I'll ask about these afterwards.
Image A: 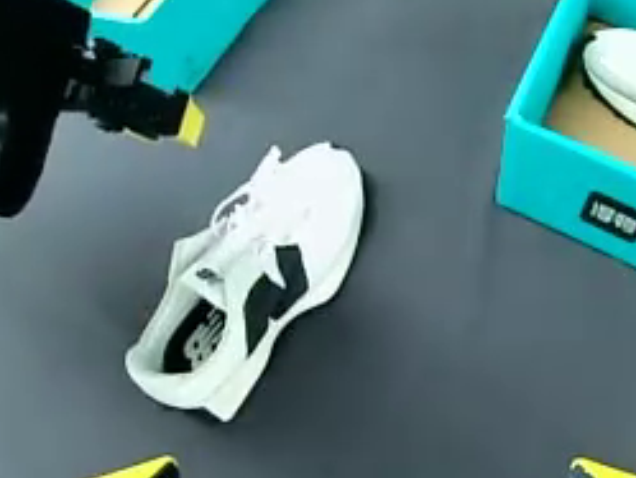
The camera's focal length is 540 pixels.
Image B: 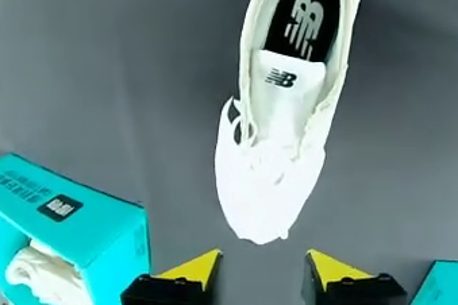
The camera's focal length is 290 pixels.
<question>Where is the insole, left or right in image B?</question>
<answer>right</answer>
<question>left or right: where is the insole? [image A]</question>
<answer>left</answer>
